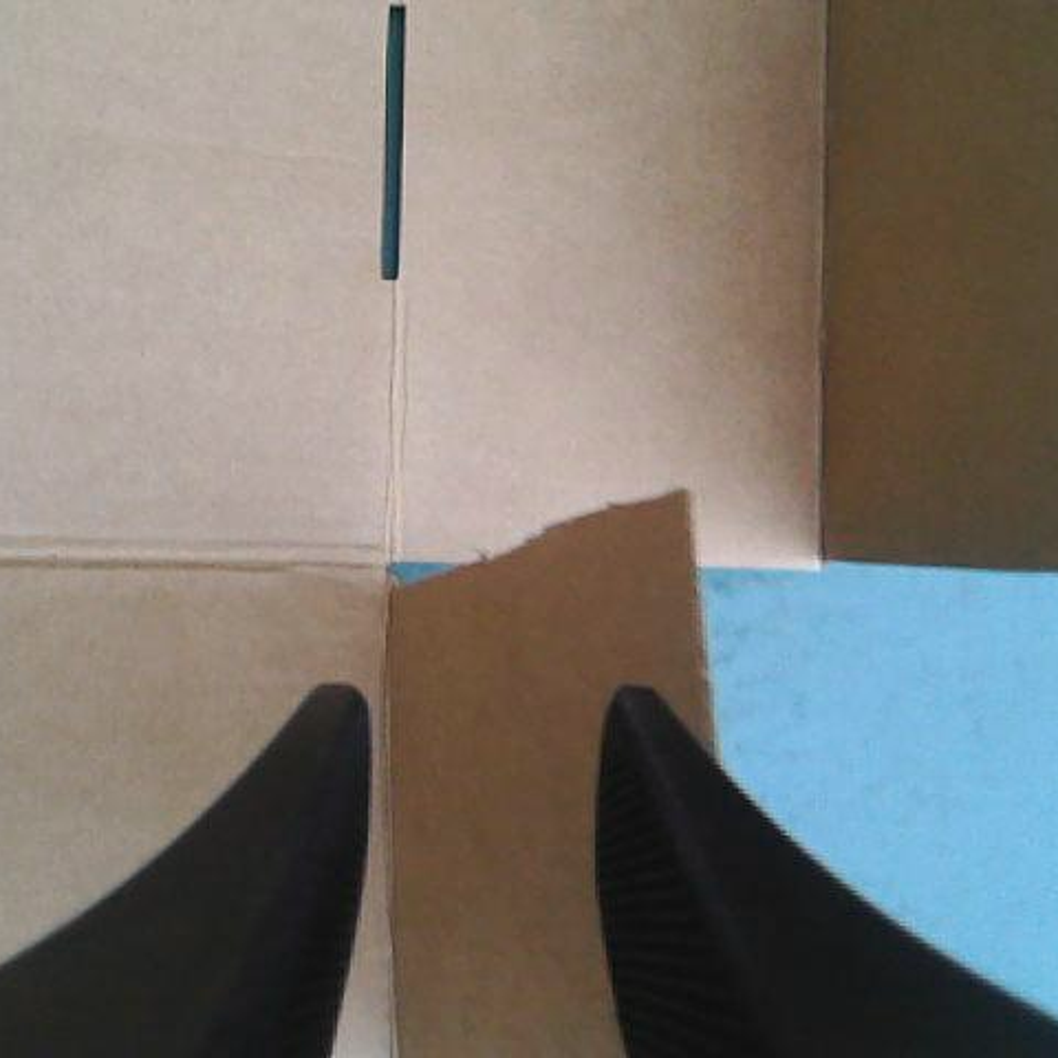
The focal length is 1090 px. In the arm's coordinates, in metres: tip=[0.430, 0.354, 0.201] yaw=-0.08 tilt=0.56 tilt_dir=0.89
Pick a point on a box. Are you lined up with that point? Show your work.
Box: pixel (120, 424)
Where the gripper would land: (299, 677)
Gap right in the image ≈ -0.037 m
Gap up in the image ≈ 0.049 m
Image right, in the arm's axes = (cos(yaw), sin(yaw)) = (cos(-0.08), sin(-0.08)) = (0.997, -0.080)
Image up, in the arm's axes = (-sin(yaw), cos(yaw)) = (0.080, 0.997)
Move = gap right · image right + gap up · image up = -0.037 · (0.997, -0.080) + 0.049 · (0.080, 0.997) = (-0.033, 0.052) m
New position = tip + move = (0.430, 0.354) + (-0.033, 0.052) = (0.397, 0.406) m
Length of the move = √((-0.033)² + 0.052²) = 0.062 m
Lined up (within 0.02 m)? 0.062 ≥ 0.02, so no
